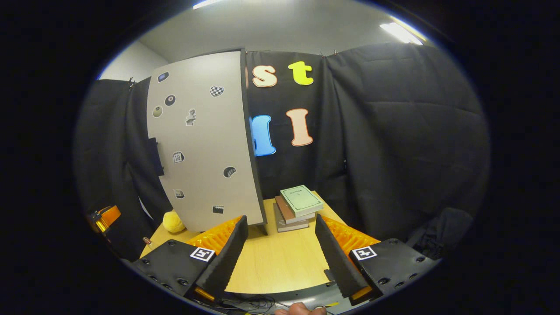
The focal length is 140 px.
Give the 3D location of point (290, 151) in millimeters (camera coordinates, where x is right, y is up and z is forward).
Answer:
(71, 84, 1085)

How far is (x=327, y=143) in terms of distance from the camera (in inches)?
42.71

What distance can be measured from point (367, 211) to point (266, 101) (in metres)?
1.217

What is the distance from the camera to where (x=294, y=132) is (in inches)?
41.62

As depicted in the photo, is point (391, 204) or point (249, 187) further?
point (391, 204)

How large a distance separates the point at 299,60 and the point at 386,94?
808 millimetres

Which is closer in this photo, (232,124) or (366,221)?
(232,124)

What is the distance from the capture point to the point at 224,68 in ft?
1.270

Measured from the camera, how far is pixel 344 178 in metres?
1.090

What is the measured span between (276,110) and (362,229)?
4.263 feet

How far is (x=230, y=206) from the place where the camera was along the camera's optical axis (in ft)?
1.711

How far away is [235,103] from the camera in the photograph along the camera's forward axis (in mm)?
444

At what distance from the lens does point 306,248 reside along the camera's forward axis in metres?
0.610

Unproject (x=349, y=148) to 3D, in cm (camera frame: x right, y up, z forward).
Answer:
(51.9, 10.8, 96.4)

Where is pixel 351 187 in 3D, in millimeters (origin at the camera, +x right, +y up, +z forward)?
(558, -242, 990)

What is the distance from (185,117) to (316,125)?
3.128 feet

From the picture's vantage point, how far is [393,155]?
0.670m

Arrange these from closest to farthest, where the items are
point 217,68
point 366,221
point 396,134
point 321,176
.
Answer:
point 217,68, point 396,134, point 366,221, point 321,176

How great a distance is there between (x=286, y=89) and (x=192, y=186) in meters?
0.983

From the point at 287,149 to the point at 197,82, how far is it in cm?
82.1

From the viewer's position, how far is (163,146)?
0.382m

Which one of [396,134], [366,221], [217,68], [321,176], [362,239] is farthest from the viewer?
[321,176]
